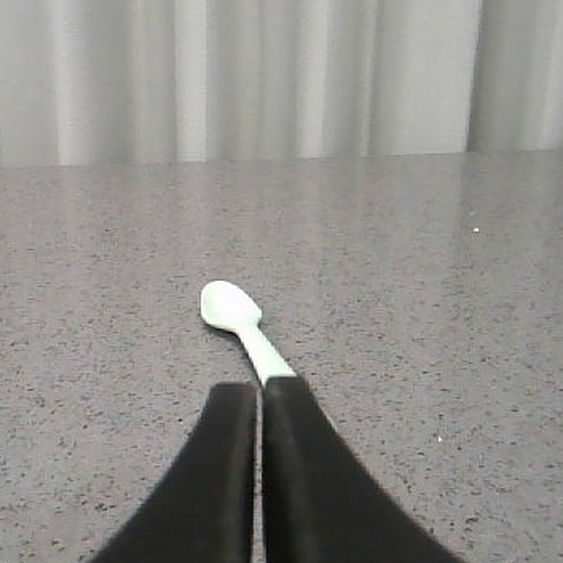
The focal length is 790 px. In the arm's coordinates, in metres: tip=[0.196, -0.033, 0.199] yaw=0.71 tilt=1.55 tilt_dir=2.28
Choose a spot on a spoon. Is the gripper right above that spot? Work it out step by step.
Spoon: pixel (230, 310)
Spot straight below the gripper: below the picture
Error right in the picture ~ -0.004 m
Error up in the picture ~ 0.279 m
Picture right, in the arm's axes = (cos(yaw), sin(yaw)) = (cos(0.71), sin(0.71)) = (0.758, 0.652)
Picture up, in the arm's axes = (-sin(yaw), cos(yaw)) = (-0.652, 0.758)
Move = error right * picture right + error up * picture up = -0.004 * (0.758, 0.652) + 0.279 * (-0.652, 0.758) = (-0.185, 0.209) m
Target = tip + move = (0.196, -0.033) + (-0.185, 0.209) = (0.011, 0.176) m
Length of the move = sqrt((-0.185)**2 + 0.209**2) = 0.279 m
Lined up (within 0.02 m)? 0.279 >= 0.02, so no
